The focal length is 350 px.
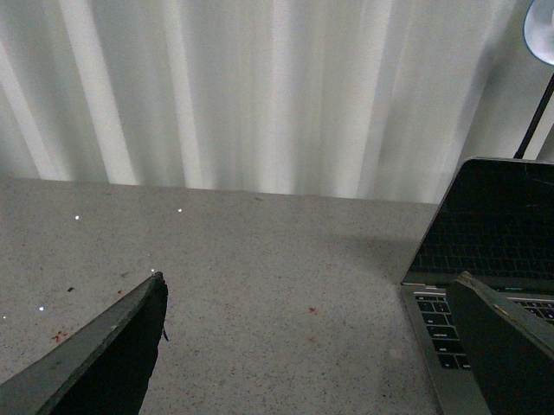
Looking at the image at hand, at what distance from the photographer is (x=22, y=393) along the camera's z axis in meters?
0.06

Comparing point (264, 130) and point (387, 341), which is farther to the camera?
point (264, 130)

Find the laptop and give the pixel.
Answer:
[485,225]

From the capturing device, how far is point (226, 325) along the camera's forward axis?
1.288 ft

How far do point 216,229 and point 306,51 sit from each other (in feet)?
1.03

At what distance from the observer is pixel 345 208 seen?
626 millimetres

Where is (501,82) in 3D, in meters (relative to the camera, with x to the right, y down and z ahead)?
(0.373, -0.217, 0.569)

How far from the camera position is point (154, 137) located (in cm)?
64.9

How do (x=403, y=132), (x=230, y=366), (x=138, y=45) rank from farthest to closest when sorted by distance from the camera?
(x=403, y=132)
(x=138, y=45)
(x=230, y=366)

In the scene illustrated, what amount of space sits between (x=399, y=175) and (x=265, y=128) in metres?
0.28

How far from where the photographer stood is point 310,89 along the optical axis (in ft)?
1.88

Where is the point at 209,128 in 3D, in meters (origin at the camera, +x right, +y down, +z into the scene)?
(-0.119, -0.149, 0.610)

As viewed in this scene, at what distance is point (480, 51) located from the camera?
512 millimetres

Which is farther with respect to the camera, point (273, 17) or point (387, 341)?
point (273, 17)

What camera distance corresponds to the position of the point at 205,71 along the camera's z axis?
0.56 metres

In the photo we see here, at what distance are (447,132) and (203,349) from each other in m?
0.52

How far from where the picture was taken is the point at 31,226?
0.54m

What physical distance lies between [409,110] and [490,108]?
0.14 metres
